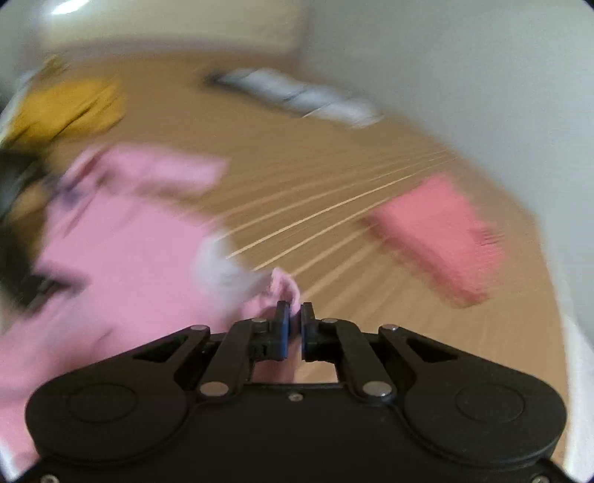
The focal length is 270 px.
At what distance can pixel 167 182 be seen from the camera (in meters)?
0.343

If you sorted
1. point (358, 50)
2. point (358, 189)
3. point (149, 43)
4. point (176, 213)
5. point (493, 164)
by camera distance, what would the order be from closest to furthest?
point (176, 213)
point (358, 189)
point (149, 43)
point (493, 164)
point (358, 50)

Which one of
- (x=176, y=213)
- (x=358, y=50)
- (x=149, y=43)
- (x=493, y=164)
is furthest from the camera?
(x=358, y=50)

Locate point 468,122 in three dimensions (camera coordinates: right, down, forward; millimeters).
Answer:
(992, -701, 1257)

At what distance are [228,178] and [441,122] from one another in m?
1.512

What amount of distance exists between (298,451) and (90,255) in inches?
10.57

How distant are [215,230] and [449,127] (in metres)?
1.595

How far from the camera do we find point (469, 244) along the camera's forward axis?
1.231 ft

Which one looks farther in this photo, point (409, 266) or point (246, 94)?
point (246, 94)

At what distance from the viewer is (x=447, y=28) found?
107.8 cm

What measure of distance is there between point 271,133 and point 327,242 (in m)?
0.339

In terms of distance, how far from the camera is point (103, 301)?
195 mm

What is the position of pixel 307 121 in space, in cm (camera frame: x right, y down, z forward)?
(3.5, -34.0, 71.6)

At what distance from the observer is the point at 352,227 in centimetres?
38.5

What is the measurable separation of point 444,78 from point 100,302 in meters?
1.807

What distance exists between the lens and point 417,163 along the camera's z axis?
74.3 cm

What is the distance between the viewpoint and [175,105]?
57.5 cm

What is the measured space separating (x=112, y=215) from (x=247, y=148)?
28.4 centimetres

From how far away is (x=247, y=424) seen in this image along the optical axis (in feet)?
0.150

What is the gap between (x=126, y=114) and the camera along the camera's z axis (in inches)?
19.12

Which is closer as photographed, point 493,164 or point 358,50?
point 493,164

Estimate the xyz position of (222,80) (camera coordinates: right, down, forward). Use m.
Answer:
(-0.237, -0.535, 0.772)

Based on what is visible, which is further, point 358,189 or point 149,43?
point 149,43
